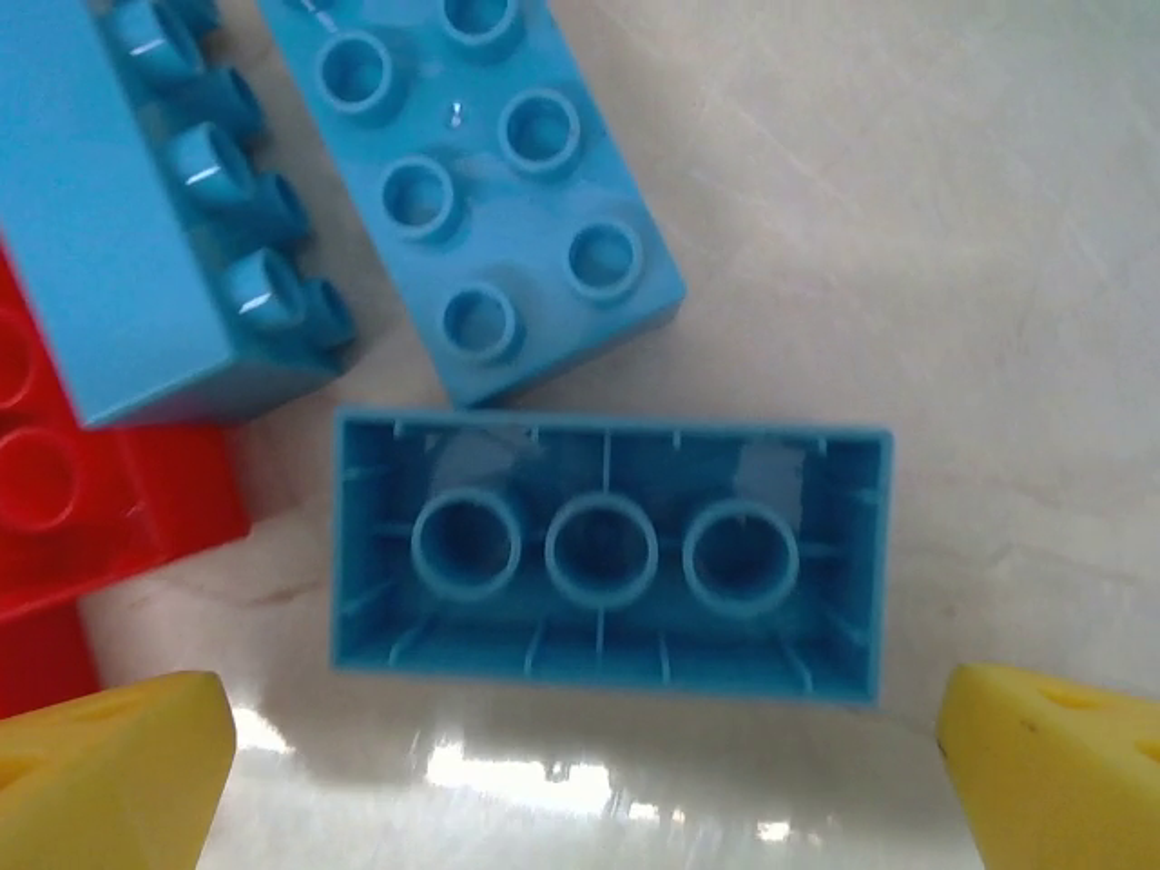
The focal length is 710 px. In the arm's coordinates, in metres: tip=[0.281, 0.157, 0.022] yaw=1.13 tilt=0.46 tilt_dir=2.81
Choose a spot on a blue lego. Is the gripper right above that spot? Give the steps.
Blue lego: pixel (649, 570)
Going straight down, the gripper lands at: (587, 671)
Error right in the image ≈ 0.008 m
Error up in the image ≈ 0.020 m
Image right, in the arm's axes = (cos(yaw), sin(yaw)) = (cos(1.13), sin(1.13)) = (0.427, 0.904)
Image up, in the arm's axes = (-sin(yaw), cos(yaw)) = (-0.904, 0.427)
Move = error right · image right + error up · image up = 0.008 · (0.427, 0.904) + 0.020 · (-0.904, 0.427) = (-0.015, 0.016) m
Target = tip + move = (0.281, 0.157) + (-0.015, 0.016) = (0.266, 0.173) m
Distance to move = √((-0.015)² + 0.016²) = 0.022 m
Lined up (within 0.02 m)? 0.022 ≥ 0.02, so no
